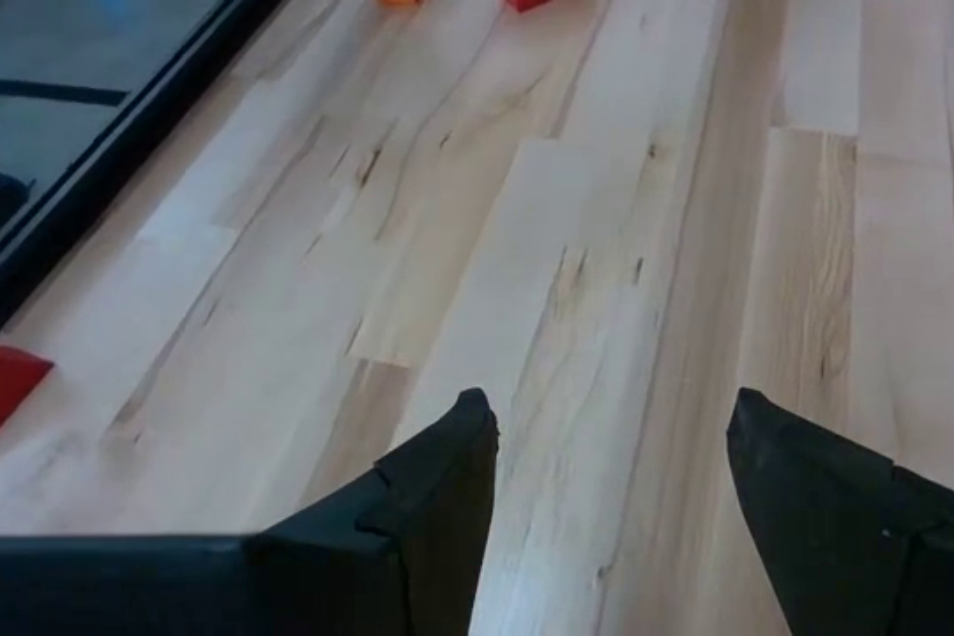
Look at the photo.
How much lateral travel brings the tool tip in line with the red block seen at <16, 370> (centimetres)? left by 26.2
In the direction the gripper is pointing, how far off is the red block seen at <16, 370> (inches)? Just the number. 5.6
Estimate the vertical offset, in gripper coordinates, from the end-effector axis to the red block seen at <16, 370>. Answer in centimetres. down by 5.5
